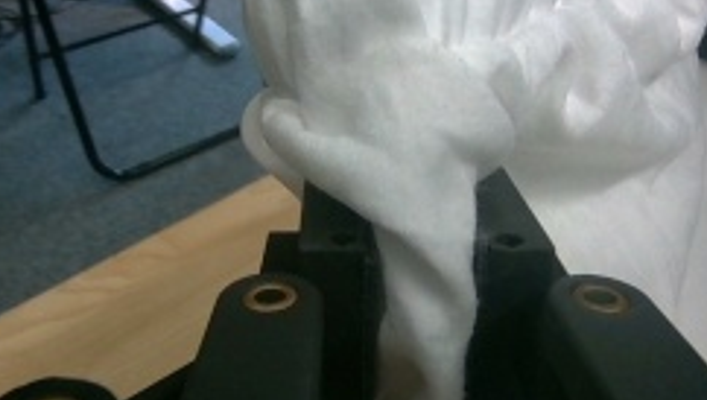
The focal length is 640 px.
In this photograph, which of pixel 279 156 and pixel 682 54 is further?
pixel 682 54

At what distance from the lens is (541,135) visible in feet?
0.409

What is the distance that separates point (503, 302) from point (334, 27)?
0.045 metres

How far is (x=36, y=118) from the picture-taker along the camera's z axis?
1507 mm

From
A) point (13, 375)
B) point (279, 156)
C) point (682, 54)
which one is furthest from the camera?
point (13, 375)

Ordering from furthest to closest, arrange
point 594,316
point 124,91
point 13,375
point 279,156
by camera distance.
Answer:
point 124,91 > point 13,375 > point 279,156 > point 594,316

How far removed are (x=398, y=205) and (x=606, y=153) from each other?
0.232 ft

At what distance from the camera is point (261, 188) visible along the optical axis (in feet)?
1.494

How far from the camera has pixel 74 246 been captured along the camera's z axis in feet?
4.016

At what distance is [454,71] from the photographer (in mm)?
95

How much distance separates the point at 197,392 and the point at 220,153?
4.618 ft

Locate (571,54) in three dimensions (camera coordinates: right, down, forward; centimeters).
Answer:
(4.3, -2.9, 12.6)

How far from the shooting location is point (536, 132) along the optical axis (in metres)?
0.124

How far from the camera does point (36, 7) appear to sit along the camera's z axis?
1.122 m

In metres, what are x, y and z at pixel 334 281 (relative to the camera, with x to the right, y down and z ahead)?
(-0.003, 0.011, 0.083)

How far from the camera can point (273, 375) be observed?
6.3cm

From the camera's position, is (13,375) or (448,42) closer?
(448,42)

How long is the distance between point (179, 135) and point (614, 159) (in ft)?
4.635

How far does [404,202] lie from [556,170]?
61mm

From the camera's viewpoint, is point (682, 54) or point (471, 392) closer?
point (471, 392)

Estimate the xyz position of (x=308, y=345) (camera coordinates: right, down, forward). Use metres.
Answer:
(-0.005, 0.015, 0.067)

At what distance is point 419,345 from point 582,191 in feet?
0.247

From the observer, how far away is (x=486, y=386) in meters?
0.086
